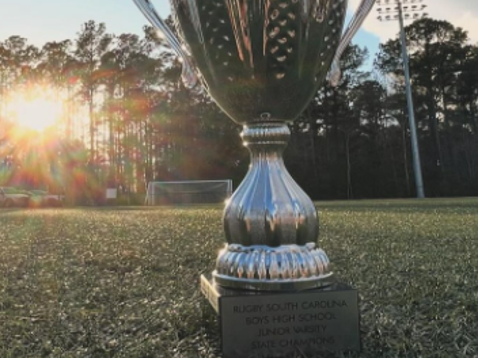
[request] size check: the trophy stem at (270, 223) or the engraved plaque at (284, 320), which wins? Tell me briefly.
[reply] The bigger one is the trophy stem.
[request] Compute the depth of the trophy stem at (270, 223) in camera coordinates. I need it in centimetres. Tell me briefly.
[reply] Somewhere near 51.0 centimeters.
[request] What's the distance to the engraved plaque at (284, 320) from the camera position? I need it in centimetres. Tell me briefly.
[reply] It's 44.5 centimeters away.
